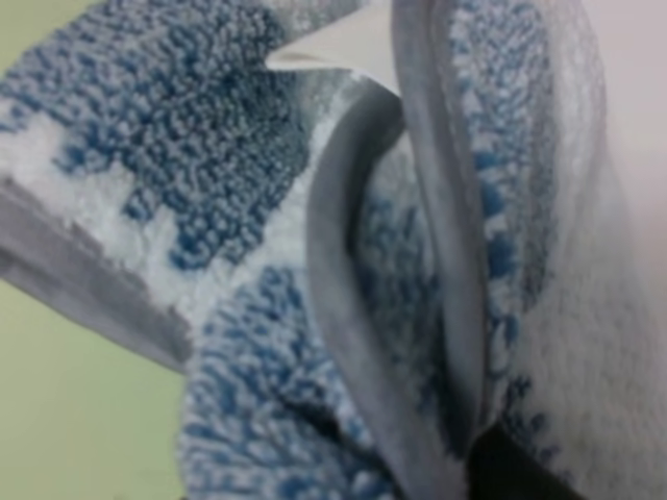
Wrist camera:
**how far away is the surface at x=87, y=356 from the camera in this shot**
251 millimeters.

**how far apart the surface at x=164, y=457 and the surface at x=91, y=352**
50 millimeters.

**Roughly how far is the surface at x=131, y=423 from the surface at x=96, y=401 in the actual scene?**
16 millimeters.

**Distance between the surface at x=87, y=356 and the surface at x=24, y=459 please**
46 millimeters.

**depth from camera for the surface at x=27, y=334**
249 millimeters.

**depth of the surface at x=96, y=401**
251 millimeters.

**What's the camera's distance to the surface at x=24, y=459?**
249 millimeters.

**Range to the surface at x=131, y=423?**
252 millimeters.

